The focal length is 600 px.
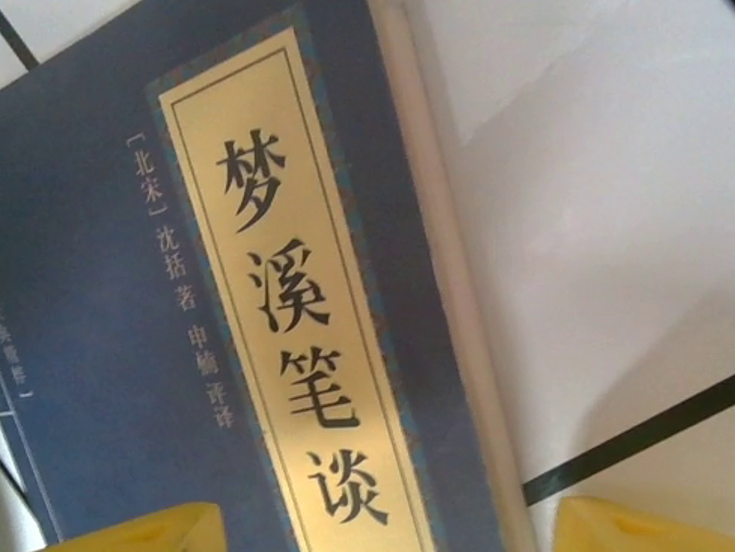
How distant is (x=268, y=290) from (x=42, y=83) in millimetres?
66

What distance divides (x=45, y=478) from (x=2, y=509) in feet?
0.131

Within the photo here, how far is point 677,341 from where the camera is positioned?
85mm

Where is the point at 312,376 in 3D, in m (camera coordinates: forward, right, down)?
(0.107, -0.010, 0.018)

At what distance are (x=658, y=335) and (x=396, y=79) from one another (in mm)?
55

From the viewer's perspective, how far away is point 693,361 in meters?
0.084

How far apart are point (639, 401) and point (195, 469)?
0.090 meters

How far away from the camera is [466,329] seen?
0.096 meters

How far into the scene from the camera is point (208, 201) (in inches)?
4.33

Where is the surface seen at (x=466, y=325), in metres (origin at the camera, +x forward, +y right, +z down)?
(0.096, 0.016, 0.008)

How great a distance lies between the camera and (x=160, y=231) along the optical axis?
0.117m

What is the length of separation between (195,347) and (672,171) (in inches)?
3.53

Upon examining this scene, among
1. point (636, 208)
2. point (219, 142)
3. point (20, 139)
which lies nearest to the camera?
point (636, 208)

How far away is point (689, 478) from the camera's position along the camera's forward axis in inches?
3.45

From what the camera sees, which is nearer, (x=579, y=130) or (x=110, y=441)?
(x=579, y=130)

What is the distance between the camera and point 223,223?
0.109 meters

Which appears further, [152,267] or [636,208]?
[152,267]

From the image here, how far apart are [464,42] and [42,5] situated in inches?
3.59

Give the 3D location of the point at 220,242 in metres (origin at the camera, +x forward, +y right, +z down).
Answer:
(0.111, -0.027, -0.006)

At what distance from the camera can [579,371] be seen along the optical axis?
3.62 inches

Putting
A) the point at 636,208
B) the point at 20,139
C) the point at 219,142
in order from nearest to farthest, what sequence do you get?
the point at 636,208 < the point at 219,142 < the point at 20,139

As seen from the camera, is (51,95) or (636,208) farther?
(51,95)

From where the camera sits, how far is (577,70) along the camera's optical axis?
0.277 feet
